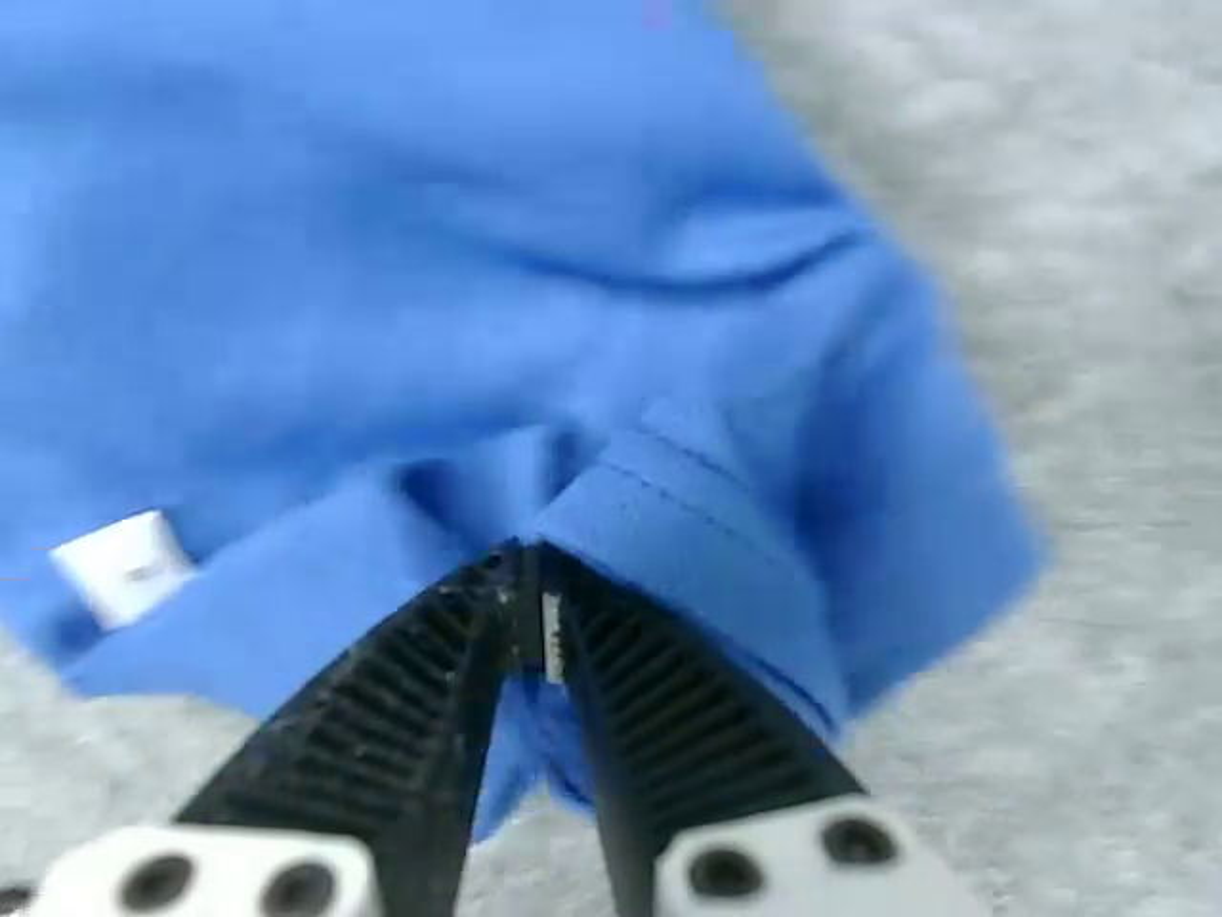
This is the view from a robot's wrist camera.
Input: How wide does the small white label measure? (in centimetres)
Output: 2.0 centimetres
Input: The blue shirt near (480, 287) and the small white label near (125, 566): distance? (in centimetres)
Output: 7.9 centimetres
